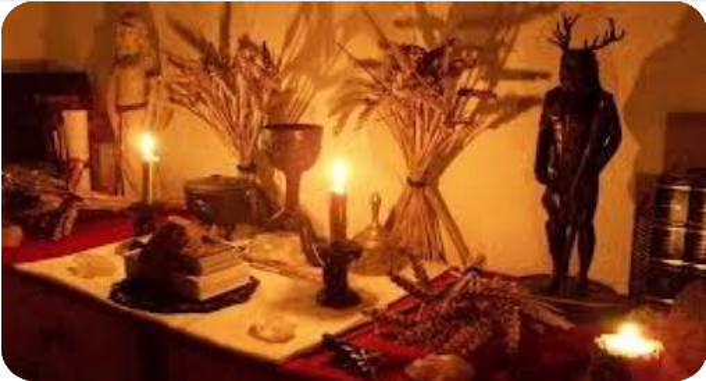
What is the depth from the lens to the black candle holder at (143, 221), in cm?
173.6
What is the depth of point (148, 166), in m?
1.649
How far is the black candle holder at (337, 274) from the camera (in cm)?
134.9
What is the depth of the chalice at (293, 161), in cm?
168.4
